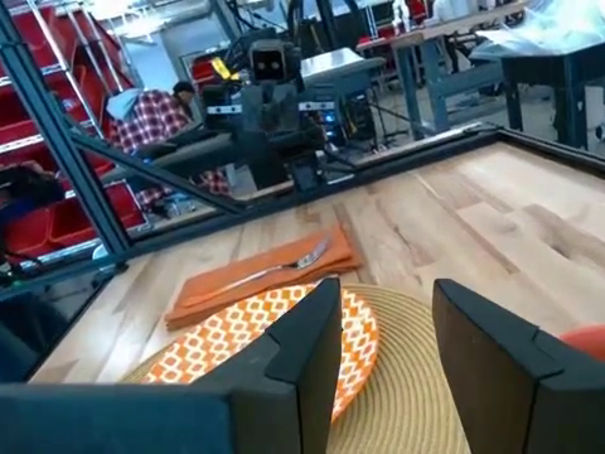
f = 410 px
[request] how much do i slide the jaws over and up or down so they're lined up on the tan placemat located at (398, 420)
[reply] 2.0 centimetres right / 16.3 centimetres down
[request] How far ahead of the fingertips is the tan placemat located at (398, 420), measured along the gripper's pointing direction?
[reply] about 11.9 centimetres
